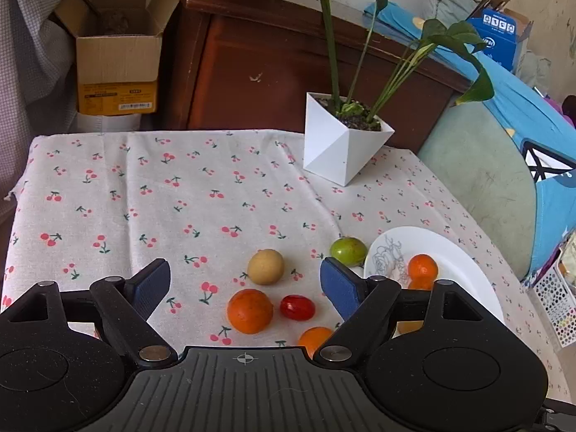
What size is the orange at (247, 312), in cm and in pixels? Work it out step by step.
True span ~ 3.0 cm
Edges: (231, 324), (268, 298)
Span in pixels = sqrt((268 - 231)**2 + (324 - 298)**2) = 45 px
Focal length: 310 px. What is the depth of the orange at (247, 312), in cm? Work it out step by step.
Distance = focal length * true span / span in pixels = 310 * 3.0 / 45 = 20.7 cm
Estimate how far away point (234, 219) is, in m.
0.278
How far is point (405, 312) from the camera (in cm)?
8.1
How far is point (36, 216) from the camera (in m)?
0.209
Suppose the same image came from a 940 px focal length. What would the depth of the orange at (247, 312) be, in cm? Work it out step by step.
Distance = focal length * true span / span in pixels = 940 * 3.0 / 45 = 62.7 cm
